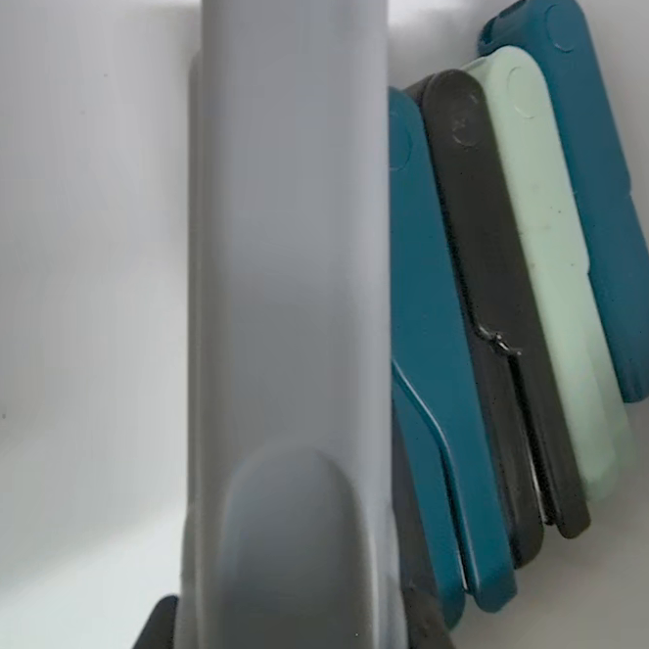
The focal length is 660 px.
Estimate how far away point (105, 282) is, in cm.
15.7
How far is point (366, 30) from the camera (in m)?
0.074
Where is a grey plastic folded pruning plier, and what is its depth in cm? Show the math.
Location: (287, 239)
Edges: (189, 425), (389, 420)
Size in the image = √((389 − 189)² + (425 − 420)²) = 200 px
Real size ≈ 2.1 cm
Distance = focal length × real size / size in the image = 660 × 2.1 / 200 = 6.9 cm
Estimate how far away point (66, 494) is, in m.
0.148
